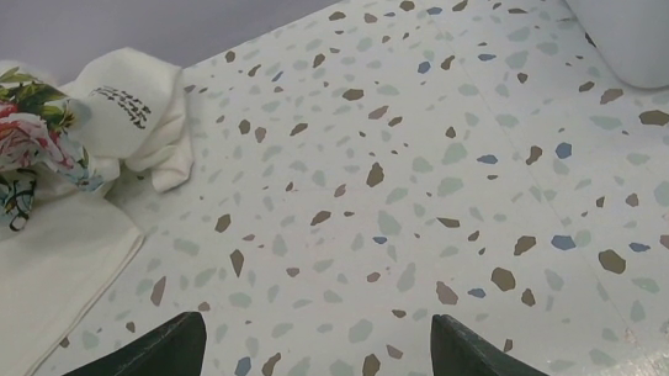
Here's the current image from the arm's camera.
### Figure out the distance from the fingertips to the cloth @ [37, 152]. Reply in plain English.
About 34.4 cm.

